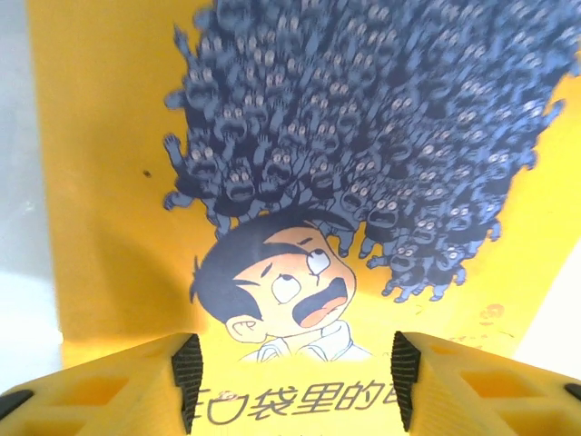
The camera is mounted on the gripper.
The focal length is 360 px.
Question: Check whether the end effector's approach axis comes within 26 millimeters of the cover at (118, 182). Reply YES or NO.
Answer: NO.

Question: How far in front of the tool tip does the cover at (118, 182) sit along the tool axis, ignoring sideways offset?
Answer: Around 6 millimeters.

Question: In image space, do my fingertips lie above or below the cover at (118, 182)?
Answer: Below.

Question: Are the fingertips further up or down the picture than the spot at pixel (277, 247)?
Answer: Down.

